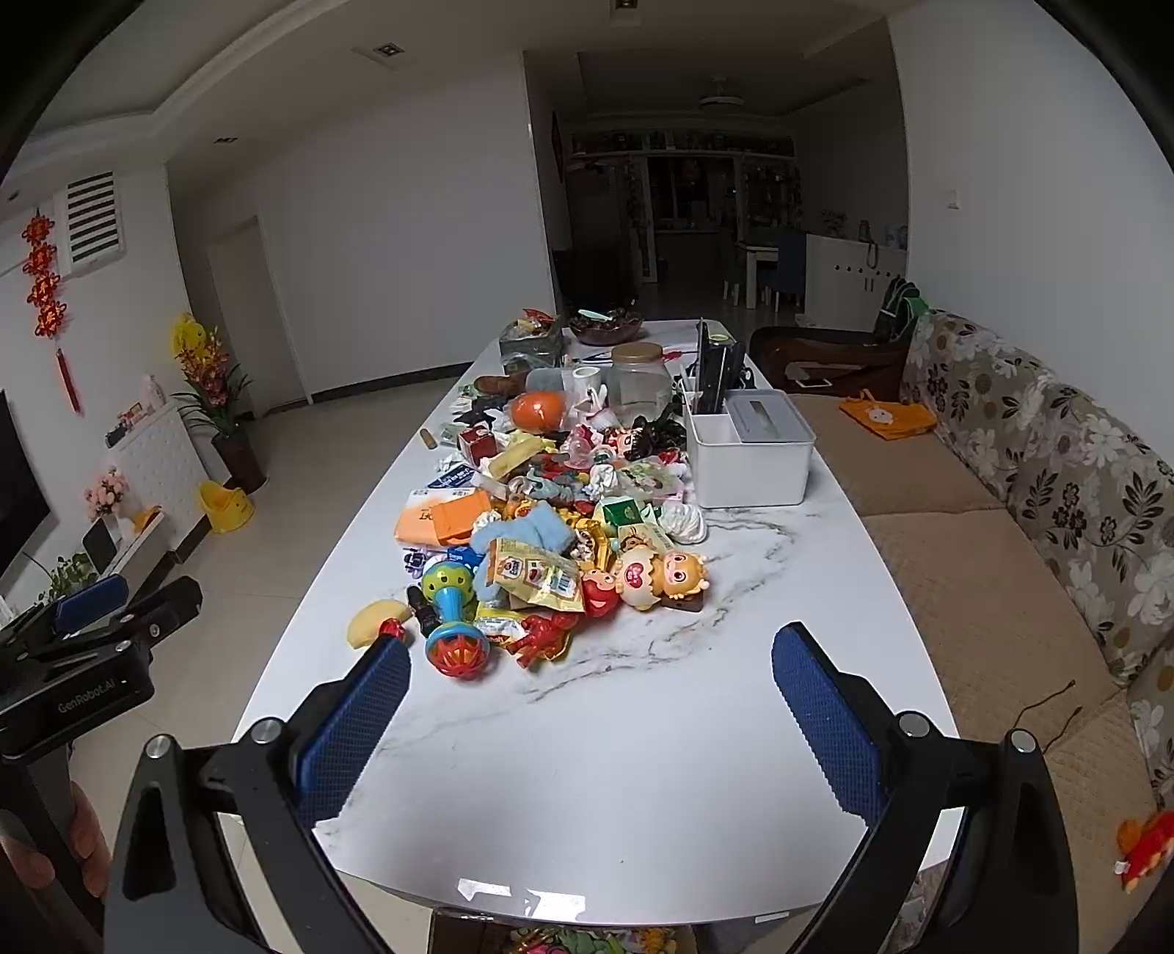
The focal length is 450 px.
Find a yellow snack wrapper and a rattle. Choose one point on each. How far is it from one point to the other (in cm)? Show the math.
Yellow snack wrapper: at (533, 577), depth ~ 41.9 cm
Rattle: at (452, 624), depth ~ 41.1 cm
Difference in the image plane ~ 9.2 cm
Depth difference = 41.9 - 41.1 = 0.8 cm
Straight-line distance = sqrt(difference in the image plane**2 + depth difference**2) = sqrt(9.2**2 + 0.8**2) = 9.2 cm
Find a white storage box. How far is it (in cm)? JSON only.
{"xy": [749, 456], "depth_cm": 55.3}
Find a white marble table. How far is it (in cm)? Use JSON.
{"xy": [624, 771], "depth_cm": 33.9}
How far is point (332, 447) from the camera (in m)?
2.683
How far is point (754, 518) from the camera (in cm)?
58.5
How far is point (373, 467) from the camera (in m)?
2.363
